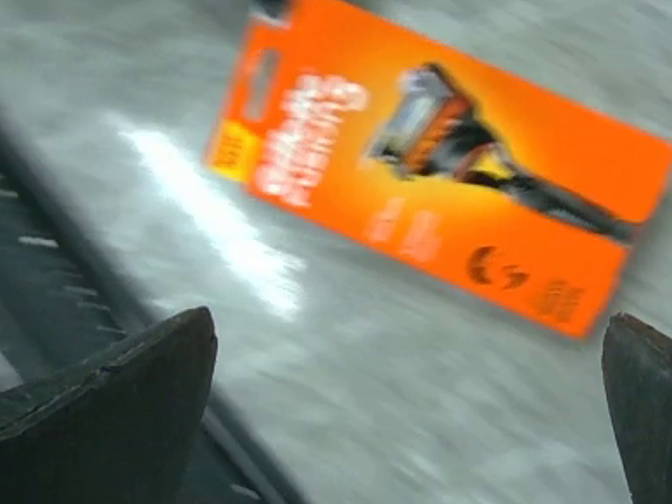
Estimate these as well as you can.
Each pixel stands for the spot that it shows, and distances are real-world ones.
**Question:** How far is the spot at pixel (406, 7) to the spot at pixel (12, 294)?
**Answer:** 26.9 centimeters

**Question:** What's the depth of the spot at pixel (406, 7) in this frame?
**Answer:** 36.1 centimeters

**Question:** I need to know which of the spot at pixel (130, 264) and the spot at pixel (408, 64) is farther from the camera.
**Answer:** the spot at pixel (130, 264)

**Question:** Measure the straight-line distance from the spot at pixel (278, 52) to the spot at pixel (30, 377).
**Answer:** 22.7 centimeters

